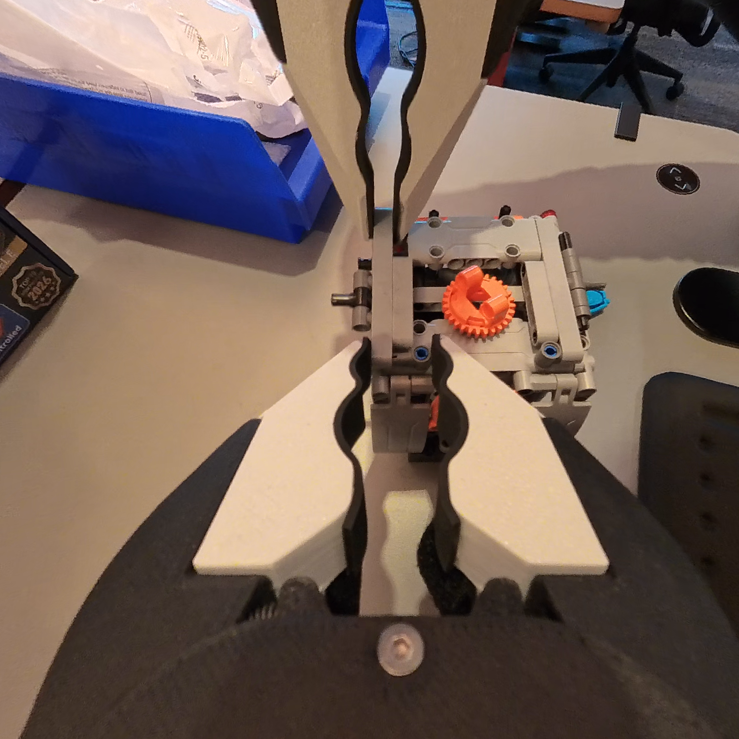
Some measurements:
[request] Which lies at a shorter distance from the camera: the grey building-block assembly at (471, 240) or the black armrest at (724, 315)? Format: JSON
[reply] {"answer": "grey building-block assembly"}
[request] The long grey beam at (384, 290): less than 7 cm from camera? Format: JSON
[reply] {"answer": false}
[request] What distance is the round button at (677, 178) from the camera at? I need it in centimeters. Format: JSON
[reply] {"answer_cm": 30.6}
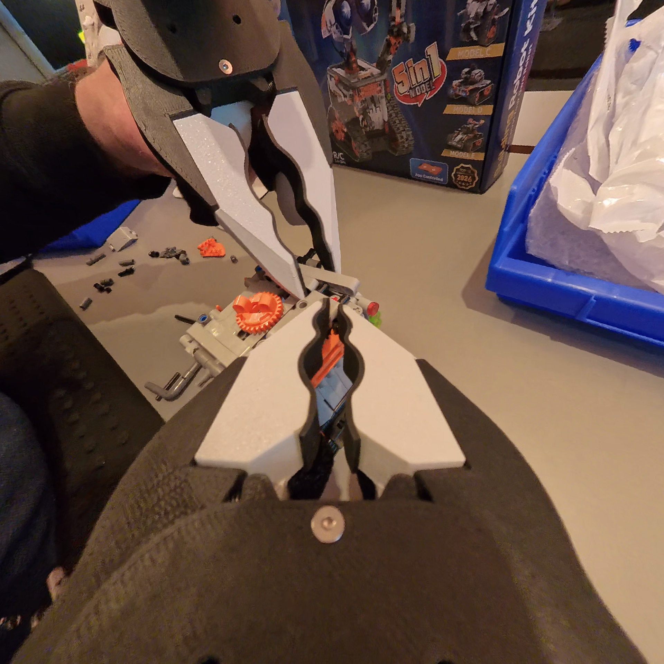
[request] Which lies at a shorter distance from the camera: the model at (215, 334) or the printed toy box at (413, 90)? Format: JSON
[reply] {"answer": "model"}
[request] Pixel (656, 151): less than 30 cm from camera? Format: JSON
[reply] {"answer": true}
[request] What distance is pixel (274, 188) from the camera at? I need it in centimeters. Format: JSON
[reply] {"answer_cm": 19.0}
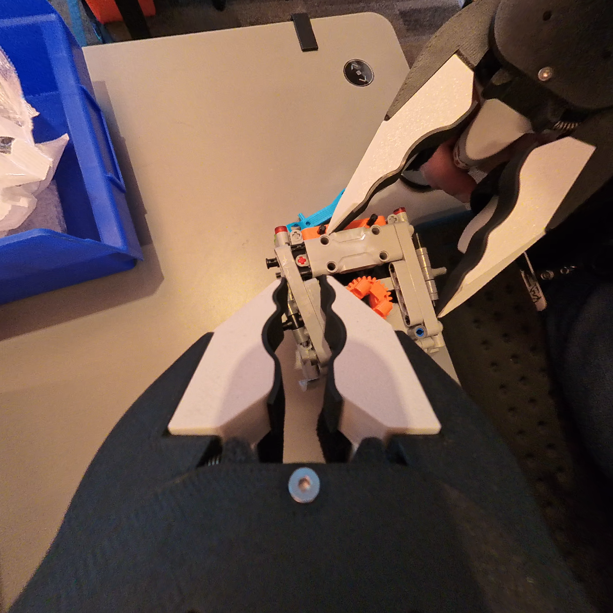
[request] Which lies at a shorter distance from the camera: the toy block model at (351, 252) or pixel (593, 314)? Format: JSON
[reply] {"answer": "toy block model at (351, 252)"}
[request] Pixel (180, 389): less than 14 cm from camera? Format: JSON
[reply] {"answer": true}
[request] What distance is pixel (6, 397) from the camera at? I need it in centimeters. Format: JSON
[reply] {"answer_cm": 20.6}
